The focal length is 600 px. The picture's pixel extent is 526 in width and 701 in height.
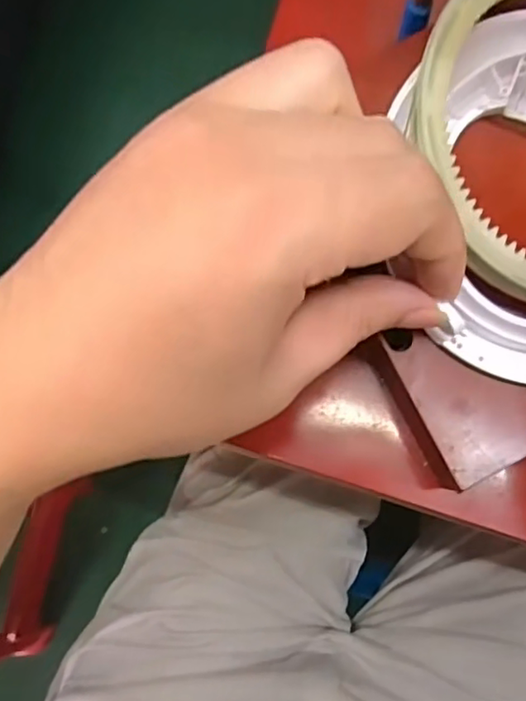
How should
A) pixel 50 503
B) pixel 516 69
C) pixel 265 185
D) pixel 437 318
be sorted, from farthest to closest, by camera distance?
pixel 50 503, pixel 516 69, pixel 437 318, pixel 265 185

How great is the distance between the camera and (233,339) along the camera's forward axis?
0.151 metres

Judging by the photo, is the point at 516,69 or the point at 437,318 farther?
the point at 516,69

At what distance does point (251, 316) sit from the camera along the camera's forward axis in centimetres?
15.0

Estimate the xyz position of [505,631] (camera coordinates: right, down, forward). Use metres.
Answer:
(0.205, 0.238, 0.455)

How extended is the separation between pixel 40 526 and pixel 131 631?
45.8cm

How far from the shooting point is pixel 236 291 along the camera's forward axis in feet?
0.482

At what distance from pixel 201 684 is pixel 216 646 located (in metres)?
0.028

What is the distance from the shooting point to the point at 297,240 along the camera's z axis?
14.7 cm

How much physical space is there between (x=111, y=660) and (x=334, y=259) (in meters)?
0.387

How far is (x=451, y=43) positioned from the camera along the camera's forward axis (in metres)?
0.217

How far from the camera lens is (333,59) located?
0.179 meters

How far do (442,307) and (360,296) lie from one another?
0.108 ft

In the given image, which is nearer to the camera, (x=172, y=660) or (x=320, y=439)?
(x=320, y=439)

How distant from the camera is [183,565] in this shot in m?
0.432

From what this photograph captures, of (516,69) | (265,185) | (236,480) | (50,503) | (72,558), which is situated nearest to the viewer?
(265,185)

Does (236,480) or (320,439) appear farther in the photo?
(236,480)

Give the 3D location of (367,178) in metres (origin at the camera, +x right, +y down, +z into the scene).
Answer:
(0.026, -0.039, 0.153)

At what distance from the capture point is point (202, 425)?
0.166 metres

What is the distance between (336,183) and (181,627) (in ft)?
1.176

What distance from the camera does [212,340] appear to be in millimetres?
150

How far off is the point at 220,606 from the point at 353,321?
300 mm

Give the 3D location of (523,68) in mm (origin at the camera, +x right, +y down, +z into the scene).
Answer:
(96, -101, 234)
